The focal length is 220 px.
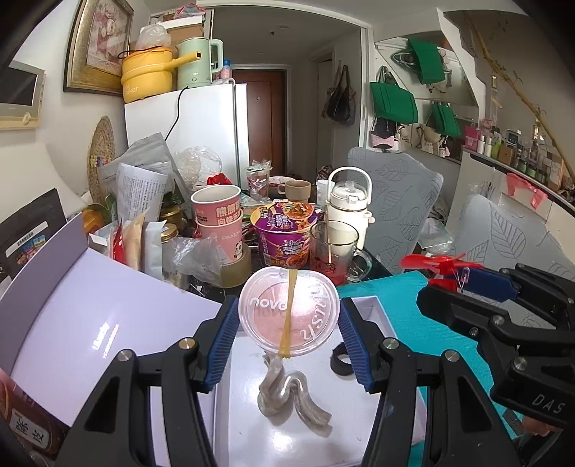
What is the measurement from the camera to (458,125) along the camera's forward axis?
1.563 meters

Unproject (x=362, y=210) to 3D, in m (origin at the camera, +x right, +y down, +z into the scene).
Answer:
(0.157, -0.067, 0.435)

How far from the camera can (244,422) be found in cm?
19.4

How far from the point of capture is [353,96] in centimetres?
161.4

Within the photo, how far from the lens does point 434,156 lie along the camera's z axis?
1639 mm

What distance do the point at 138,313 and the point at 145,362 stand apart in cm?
17.9

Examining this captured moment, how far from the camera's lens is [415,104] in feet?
4.453

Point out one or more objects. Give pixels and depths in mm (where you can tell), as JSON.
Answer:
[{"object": "open box", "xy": [252, 424], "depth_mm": 192}, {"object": "white jug", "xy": [349, 205], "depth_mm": 422}, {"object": "teal mat", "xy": [406, 316], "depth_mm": 322}, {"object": "glass mug", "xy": [334, 252]}, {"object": "box lid", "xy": [90, 323]}, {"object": "purple instant noodle bowl", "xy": [286, 230], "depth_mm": 395}]

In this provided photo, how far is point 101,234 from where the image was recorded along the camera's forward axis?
1.085 feet

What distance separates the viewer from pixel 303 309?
111 millimetres

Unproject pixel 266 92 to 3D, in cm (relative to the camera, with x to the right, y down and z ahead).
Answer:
(-33.4, -254.0, 307.3)

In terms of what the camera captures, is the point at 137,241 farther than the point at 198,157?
No

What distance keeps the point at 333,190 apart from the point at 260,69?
12.099ft

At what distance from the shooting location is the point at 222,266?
39.0cm

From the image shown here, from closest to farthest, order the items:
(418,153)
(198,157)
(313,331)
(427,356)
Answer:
(427,356) < (313,331) < (198,157) < (418,153)

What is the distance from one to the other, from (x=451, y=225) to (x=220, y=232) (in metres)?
1.680

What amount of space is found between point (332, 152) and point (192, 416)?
2.595m

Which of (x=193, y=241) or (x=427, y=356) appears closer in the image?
(x=427, y=356)
